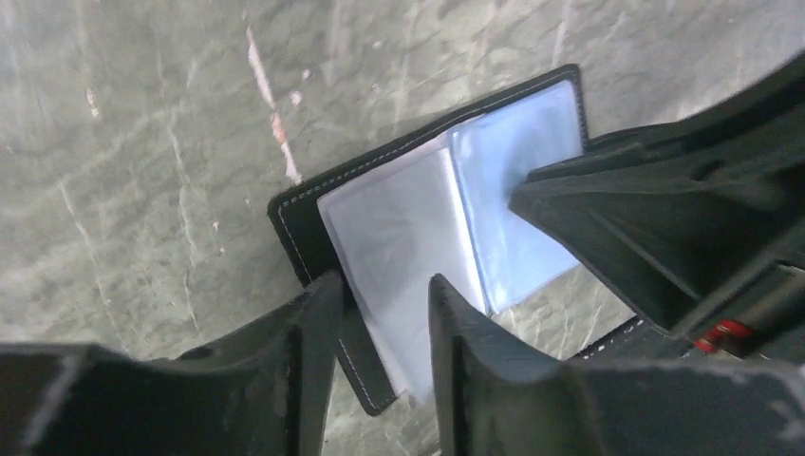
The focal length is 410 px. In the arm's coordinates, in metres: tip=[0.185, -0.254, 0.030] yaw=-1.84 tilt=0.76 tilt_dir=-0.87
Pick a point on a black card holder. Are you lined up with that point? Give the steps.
Black card holder: pixel (294, 216)
Going straight down, the gripper lands at: (359, 258)
Error right in the picture ≈ -0.025 m
Error up in the picture ≈ 0.021 m
Picture right, in the arm's axes = (cos(yaw), sin(yaw)) = (cos(-1.84), sin(-1.84)) = (-0.266, -0.964)
Picture up, in the arm's axes = (-sin(yaw), cos(yaw)) = (0.964, -0.266)
Move = error right · picture right + error up · picture up = -0.025 · (-0.266, -0.964) + 0.021 · (0.964, -0.266) = (0.027, 0.019) m
New position = tip + move = (0.185, -0.254) + (0.027, 0.019) = (0.212, -0.235) m
Distance to move = √(0.027² + 0.019²) = 0.033 m
Lined up (within 0.02 m)? 0.033 ≥ 0.02, so no
